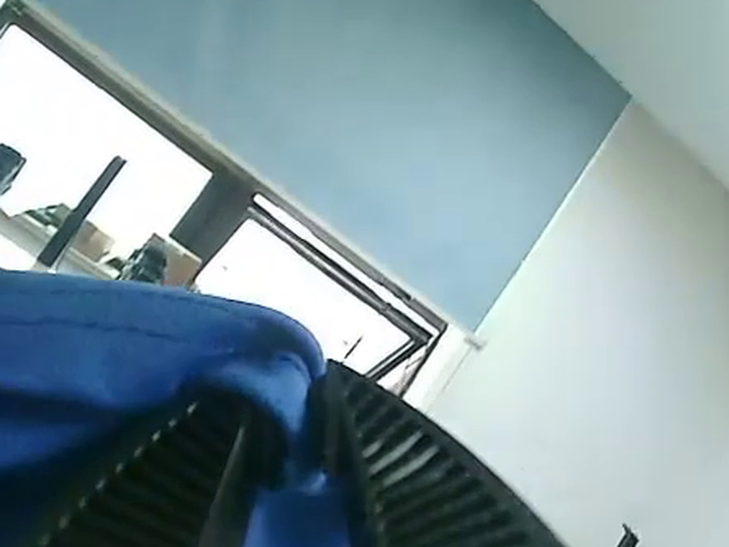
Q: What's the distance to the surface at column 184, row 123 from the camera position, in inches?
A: 81.8 in
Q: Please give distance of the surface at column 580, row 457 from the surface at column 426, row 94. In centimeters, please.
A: 143.0 cm
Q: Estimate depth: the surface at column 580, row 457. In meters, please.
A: 2.727 m
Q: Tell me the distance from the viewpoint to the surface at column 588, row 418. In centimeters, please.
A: 272.2 cm
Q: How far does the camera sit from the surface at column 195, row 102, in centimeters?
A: 208.1 cm
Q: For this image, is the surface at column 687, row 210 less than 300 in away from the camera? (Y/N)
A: Y
